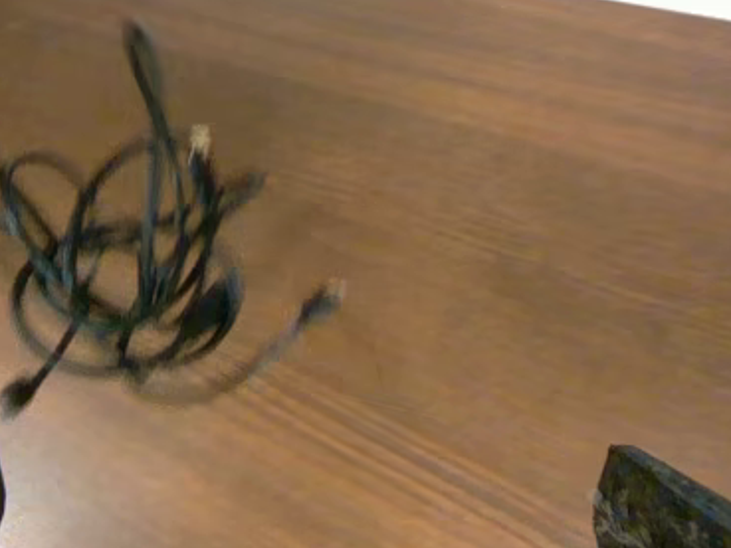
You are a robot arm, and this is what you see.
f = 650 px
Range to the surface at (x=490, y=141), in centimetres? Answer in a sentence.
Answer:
From where the picture was taken, the surface at (x=490, y=141) is about 51.3 centimetres away.
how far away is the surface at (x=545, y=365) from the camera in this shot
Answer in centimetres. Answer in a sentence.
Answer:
In this image, the depth of the surface at (x=545, y=365) is roughly 44.8 centimetres.
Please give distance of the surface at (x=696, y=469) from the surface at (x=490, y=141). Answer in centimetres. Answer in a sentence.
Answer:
Measured point to point, the surface at (x=696, y=469) and the surface at (x=490, y=141) are 26.4 centimetres apart.
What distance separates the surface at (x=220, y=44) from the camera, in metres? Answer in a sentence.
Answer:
The distance from the camera to the surface at (x=220, y=44) is 0.593 metres.
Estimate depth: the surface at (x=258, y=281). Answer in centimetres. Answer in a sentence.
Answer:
The surface at (x=258, y=281) sits 50.1 centimetres from the camera.
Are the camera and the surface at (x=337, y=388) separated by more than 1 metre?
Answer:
no
